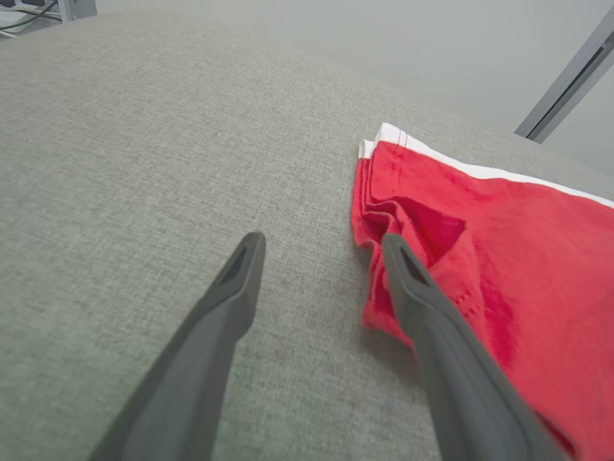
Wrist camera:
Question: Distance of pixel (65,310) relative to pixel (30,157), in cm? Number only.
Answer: 8.7

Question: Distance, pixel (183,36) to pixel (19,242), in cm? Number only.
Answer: 24.3

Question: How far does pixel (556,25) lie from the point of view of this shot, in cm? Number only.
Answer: 47.2

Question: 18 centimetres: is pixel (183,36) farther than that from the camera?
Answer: Yes

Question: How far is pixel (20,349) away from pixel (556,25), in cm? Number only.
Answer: 73.7

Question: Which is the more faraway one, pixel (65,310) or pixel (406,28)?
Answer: pixel (406,28)

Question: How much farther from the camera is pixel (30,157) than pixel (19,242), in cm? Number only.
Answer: 2.8

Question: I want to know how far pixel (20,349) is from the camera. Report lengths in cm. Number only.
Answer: 10.4

